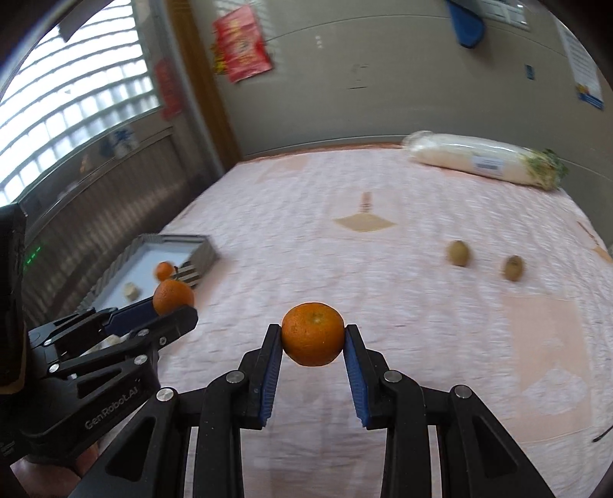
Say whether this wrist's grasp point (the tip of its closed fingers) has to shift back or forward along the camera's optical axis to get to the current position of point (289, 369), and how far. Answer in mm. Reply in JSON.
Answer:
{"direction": "forward", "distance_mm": 42}

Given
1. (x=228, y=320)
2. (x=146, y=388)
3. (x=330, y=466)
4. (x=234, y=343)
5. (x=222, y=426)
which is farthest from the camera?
(x=228, y=320)

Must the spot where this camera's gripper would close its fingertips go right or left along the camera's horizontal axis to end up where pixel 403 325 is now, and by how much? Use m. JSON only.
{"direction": "right", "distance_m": 0.075}

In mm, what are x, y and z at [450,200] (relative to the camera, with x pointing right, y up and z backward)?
(203, 101, -281)

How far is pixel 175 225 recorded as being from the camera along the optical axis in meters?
0.44

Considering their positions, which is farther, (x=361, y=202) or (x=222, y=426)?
(x=361, y=202)

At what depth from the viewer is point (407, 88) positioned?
1.535 ft

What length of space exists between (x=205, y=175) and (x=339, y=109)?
488mm

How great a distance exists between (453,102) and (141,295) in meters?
0.85

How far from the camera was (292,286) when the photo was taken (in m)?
0.23

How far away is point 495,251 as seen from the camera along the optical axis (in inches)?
7.81

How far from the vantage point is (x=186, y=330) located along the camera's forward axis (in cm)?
14.5

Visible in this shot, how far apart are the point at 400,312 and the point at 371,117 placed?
25.10 inches

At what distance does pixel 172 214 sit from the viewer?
612 millimetres

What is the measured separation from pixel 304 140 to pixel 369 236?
0.59 meters

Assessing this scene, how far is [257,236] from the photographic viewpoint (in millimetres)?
318

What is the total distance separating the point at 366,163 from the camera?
429mm

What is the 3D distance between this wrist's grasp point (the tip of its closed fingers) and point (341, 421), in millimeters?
66

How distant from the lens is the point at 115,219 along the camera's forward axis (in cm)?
43.5

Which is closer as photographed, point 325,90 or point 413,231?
point 413,231

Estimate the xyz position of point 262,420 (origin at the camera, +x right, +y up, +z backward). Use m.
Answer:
(-0.015, -0.048, -0.065)

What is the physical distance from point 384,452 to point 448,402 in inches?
3.32

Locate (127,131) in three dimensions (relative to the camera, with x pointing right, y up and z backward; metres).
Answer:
(-0.473, 0.370, -0.399)

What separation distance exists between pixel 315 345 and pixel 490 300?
0.552 ft

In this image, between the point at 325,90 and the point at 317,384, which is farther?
the point at 325,90

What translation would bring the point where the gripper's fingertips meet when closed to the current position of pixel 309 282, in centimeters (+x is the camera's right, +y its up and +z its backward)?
(0.1, 2.6, -10.4)

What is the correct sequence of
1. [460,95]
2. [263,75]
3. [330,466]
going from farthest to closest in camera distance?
1. [263,75]
2. [460,95]
3. [330,466]
